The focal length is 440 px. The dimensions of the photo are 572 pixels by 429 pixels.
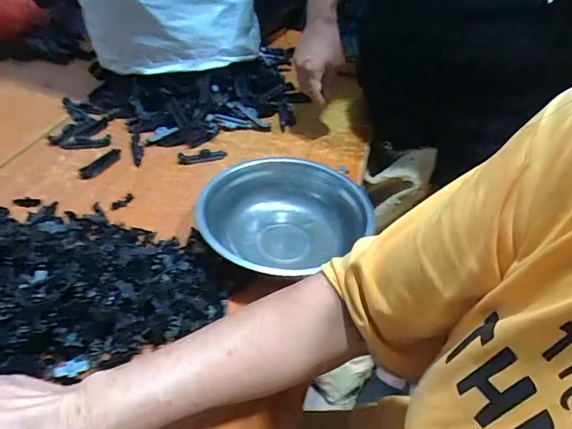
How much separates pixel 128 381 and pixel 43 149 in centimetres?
50.7

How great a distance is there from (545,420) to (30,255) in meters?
0.429

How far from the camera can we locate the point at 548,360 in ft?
0.708

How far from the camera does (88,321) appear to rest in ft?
1.338

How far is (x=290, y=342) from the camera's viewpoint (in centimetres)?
33.8

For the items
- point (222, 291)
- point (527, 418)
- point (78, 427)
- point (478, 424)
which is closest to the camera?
point (527, 418)

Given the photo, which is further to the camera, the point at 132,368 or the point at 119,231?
the point at 119,231

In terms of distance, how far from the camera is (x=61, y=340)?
15.76 inches

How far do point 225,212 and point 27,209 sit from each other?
25.8 centimetres

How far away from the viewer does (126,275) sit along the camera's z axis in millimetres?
443

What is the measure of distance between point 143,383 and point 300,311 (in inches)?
4.90

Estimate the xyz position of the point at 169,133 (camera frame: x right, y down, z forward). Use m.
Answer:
(-0.192, -0.133, 0.720)

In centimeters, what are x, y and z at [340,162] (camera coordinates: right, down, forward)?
(9.1, -8.6, 72.3)

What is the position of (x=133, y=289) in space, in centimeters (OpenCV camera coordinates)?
(-15.2, 7.5, 43.7)

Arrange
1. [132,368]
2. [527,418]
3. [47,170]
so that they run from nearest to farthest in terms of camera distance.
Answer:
[527,418]
[132,368]
[47,170]

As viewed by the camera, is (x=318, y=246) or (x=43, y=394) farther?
(x=318, y=246)

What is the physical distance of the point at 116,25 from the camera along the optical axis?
671mm

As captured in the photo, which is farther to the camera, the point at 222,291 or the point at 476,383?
the point at 222,291

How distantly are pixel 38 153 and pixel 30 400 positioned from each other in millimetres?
482

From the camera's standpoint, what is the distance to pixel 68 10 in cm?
98.0

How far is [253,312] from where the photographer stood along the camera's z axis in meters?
0.352

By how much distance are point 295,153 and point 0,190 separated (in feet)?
1.424

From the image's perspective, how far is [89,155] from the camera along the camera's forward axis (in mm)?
683
